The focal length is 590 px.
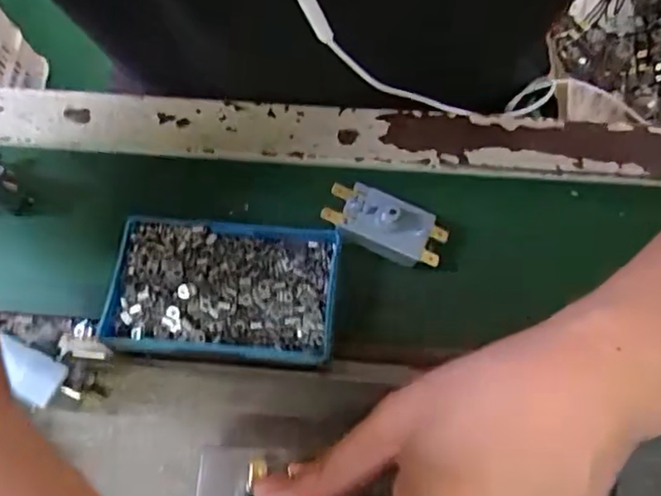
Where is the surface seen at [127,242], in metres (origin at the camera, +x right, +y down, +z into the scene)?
(-0.106, -0.003, 0.317)

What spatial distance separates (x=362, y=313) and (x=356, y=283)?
0.68 inches

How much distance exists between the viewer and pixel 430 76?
1.485ft

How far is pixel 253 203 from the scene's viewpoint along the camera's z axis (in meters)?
0.347

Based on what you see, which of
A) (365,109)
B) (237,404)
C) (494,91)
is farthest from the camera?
(494,91)

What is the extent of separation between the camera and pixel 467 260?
1.202ft

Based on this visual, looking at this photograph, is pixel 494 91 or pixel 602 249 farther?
pixel 494 91

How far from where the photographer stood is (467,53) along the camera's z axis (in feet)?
1.426

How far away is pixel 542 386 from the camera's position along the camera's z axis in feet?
0.602

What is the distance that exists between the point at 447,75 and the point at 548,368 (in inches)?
12.17

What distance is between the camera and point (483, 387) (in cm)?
19.0

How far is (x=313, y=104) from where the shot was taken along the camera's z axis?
1.199 feet

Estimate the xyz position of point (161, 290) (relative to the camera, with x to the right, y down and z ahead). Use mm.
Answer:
(-87, 22, 311)

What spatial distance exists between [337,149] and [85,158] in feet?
0.492

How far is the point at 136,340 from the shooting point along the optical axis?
30.2 centimetres

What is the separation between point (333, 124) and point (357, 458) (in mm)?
212

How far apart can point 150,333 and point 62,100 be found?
16.9 centimetres

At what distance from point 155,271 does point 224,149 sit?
8.8 cm

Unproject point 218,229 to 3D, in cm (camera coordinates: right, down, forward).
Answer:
(-5.9, -1.0, 31.8)

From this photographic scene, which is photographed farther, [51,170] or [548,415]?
[51,170]

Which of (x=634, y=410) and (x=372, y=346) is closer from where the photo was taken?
(x=634, y=410)

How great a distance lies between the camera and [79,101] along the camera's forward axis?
0.376m

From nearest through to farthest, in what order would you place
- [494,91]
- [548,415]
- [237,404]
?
[548,415], [237,404], [494,91]
